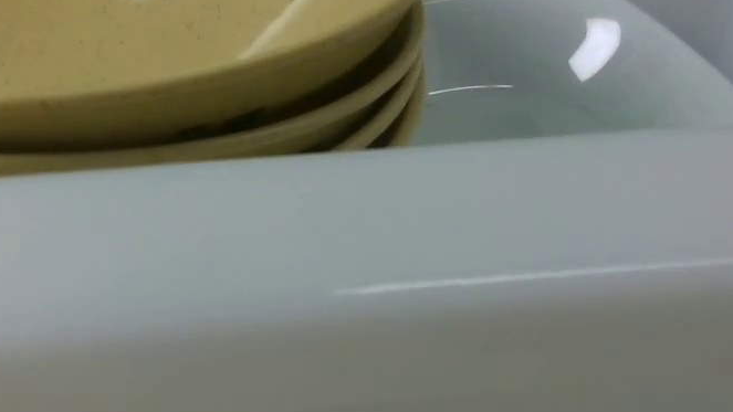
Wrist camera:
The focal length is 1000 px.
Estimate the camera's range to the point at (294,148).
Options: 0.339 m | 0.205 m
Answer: 0.205 m
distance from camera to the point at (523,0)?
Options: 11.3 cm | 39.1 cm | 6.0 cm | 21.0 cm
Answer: 39.1 cm
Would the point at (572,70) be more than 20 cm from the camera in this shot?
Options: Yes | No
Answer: Yes
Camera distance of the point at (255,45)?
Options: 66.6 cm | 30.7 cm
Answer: 30.7 cm
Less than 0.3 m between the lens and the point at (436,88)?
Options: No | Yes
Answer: No
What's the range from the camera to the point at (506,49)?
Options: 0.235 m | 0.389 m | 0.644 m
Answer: 0.389 m
